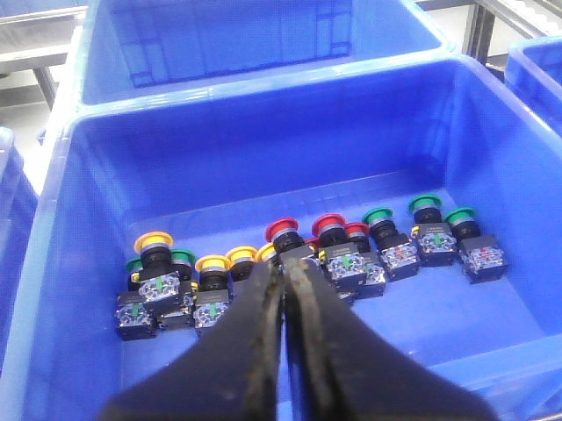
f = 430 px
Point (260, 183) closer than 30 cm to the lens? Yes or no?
no
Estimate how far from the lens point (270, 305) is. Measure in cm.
10.1 cm
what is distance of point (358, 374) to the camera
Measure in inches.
2.6 in
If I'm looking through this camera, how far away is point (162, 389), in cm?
6.1 cm
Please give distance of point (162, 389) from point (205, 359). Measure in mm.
12 mm
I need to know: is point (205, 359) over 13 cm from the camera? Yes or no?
no
